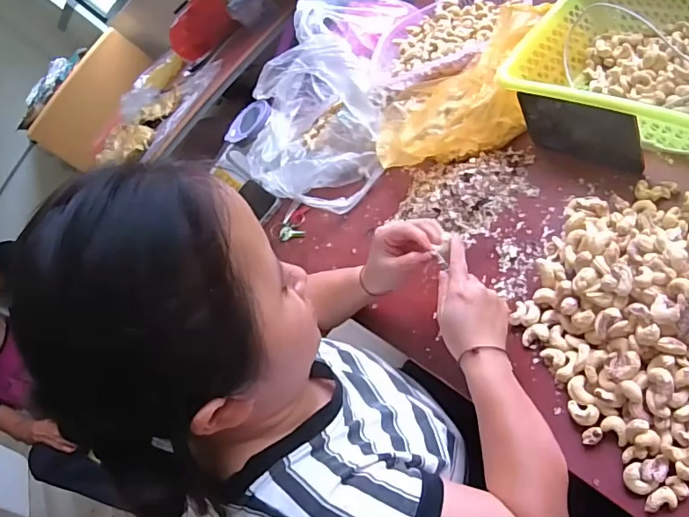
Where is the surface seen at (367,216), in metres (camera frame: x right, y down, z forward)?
(0.031, -0.058, 0.737)

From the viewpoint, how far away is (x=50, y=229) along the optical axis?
0.27 m

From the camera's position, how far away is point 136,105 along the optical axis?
6.693ft

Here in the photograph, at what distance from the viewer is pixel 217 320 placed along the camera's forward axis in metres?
0.29

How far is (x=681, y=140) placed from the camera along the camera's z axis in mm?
446

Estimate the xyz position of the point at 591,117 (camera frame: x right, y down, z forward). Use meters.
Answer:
(0.294, -0.183, 0.595)

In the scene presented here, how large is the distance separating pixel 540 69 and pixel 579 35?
96 mm

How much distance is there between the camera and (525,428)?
382mm

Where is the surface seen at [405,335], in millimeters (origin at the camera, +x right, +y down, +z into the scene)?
(65, 81, 567)

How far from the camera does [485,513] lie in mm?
360

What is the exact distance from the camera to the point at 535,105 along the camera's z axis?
596mm

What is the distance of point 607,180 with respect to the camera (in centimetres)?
51.7

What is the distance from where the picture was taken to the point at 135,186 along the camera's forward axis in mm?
286
